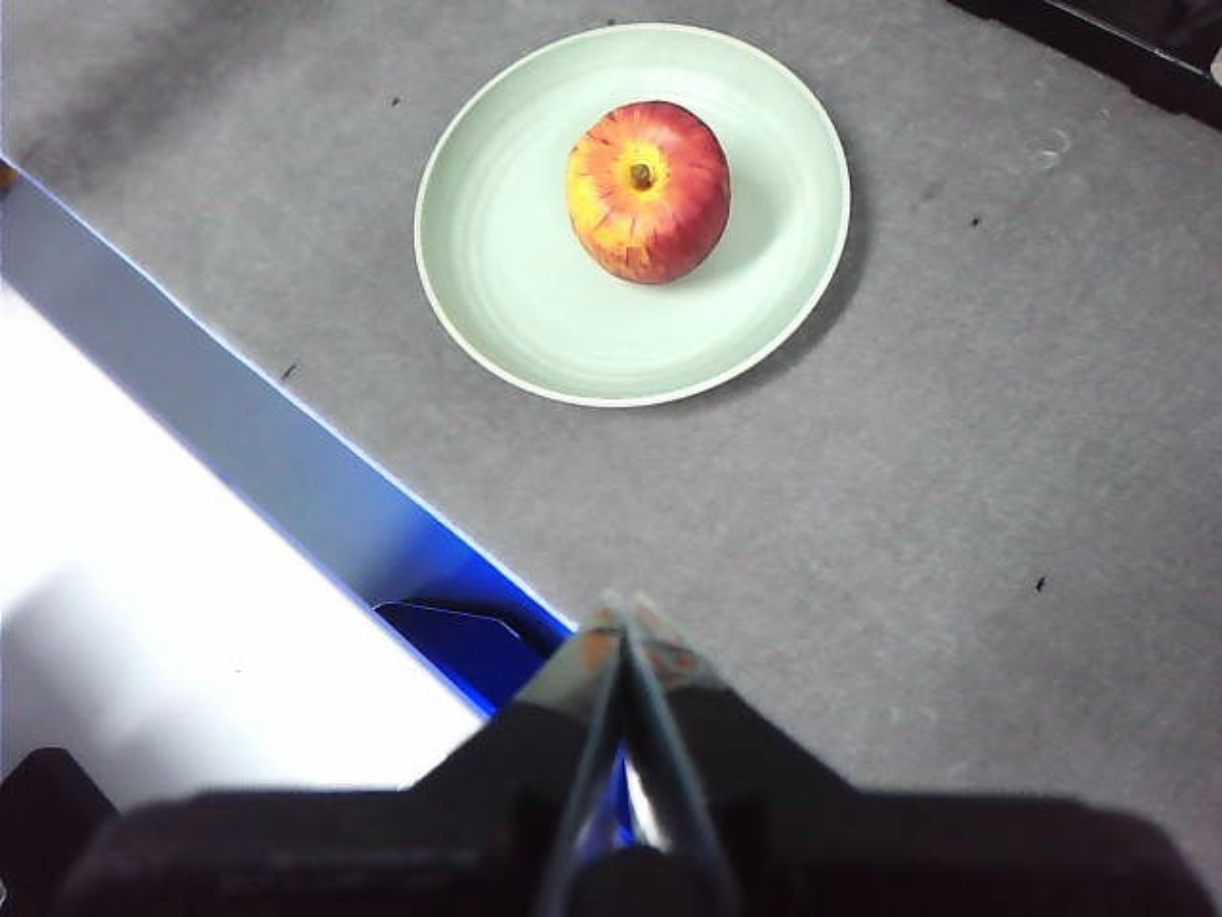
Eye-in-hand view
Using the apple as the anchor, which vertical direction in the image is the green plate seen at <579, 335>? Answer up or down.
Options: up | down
down

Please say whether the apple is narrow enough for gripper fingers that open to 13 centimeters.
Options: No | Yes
Yes

